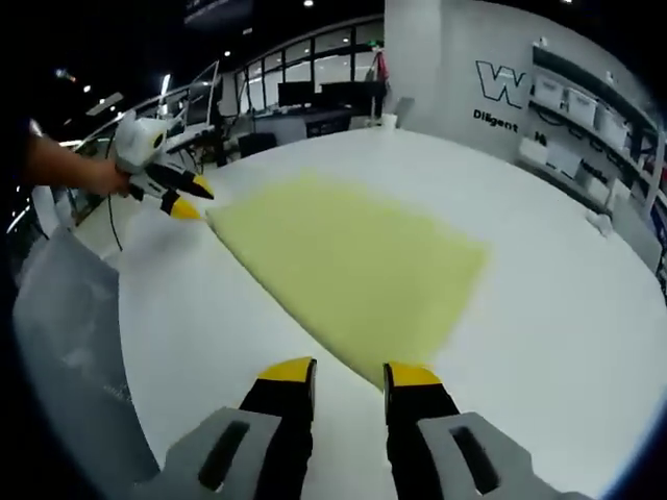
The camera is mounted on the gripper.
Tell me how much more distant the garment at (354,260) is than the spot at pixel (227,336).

6.0 centimetres

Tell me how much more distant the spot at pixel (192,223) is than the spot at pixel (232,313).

12.7 centimetres

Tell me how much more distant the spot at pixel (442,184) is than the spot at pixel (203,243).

13.5 centimetres

